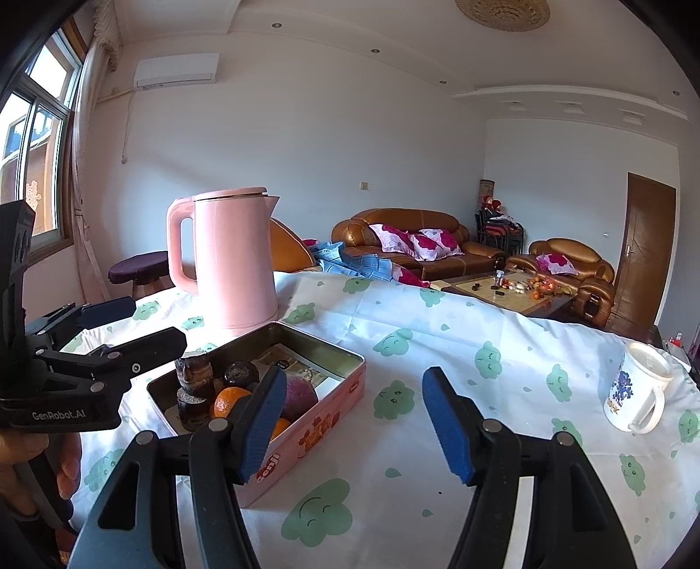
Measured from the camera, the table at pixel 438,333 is 0.399m away.
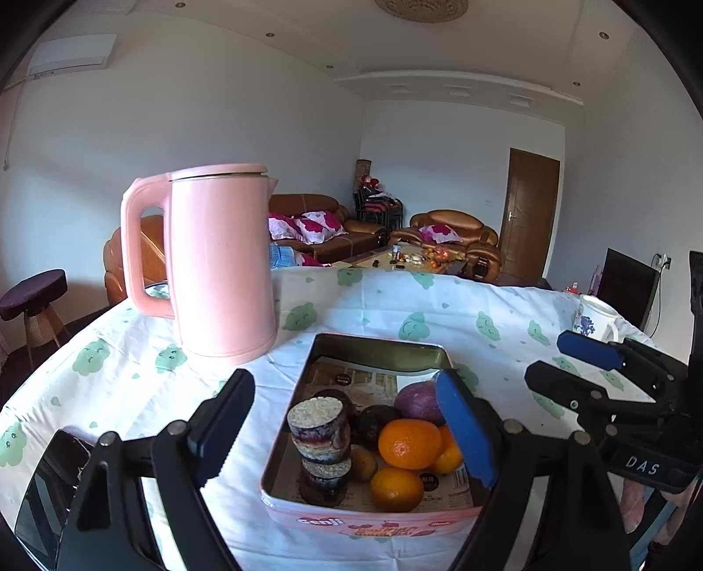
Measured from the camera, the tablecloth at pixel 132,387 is 0.223m away.
